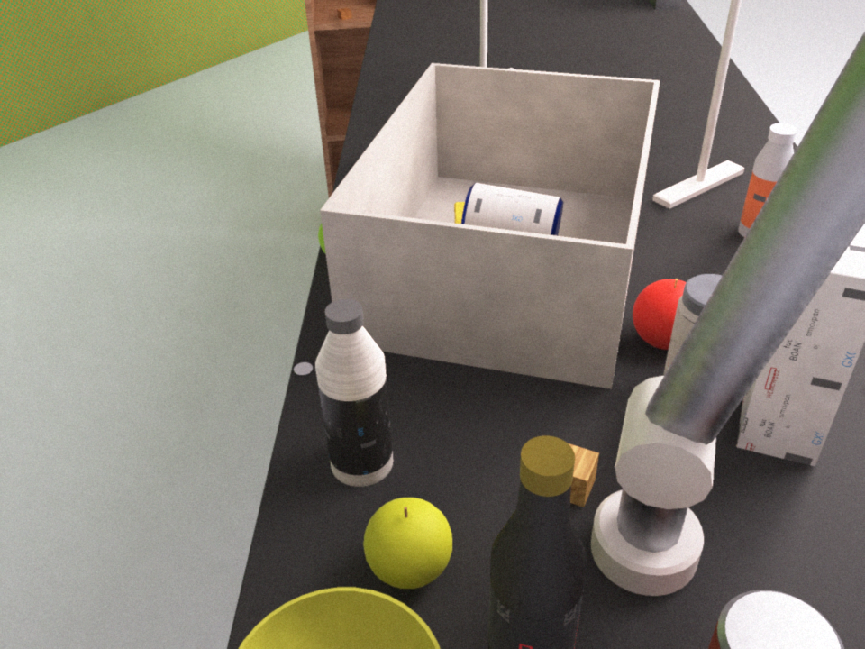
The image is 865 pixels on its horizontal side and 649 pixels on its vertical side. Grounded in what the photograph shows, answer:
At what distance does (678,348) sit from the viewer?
757 mm

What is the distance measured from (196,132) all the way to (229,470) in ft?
5.970

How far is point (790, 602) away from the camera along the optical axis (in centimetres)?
50.6

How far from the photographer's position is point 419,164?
1.079 metres

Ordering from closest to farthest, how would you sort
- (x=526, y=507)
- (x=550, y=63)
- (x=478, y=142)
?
(x=526, y=507), (x=478, y=142), (x=550, y=63)

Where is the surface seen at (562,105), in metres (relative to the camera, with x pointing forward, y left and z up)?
(1.066, -0.173, 0.290)

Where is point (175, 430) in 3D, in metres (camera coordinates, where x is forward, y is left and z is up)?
(1.880, 0.602, -0.248)

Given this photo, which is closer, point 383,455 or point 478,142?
point 383,455

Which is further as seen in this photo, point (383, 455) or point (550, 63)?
point (550, 63)

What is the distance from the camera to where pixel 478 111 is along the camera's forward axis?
110.3cm

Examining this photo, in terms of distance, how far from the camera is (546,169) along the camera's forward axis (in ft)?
3.703

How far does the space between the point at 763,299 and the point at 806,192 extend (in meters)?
0.069

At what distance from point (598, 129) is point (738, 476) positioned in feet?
1.734

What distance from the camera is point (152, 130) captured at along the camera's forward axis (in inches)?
125.55

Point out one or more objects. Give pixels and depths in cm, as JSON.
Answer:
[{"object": "can", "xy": [512, 210], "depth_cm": 92.2}, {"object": "coin", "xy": [303, 369], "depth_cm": 85.7}]

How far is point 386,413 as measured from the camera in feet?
2.299

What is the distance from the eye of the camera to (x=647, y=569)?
61.6 cm

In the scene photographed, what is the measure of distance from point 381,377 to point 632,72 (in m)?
1.045
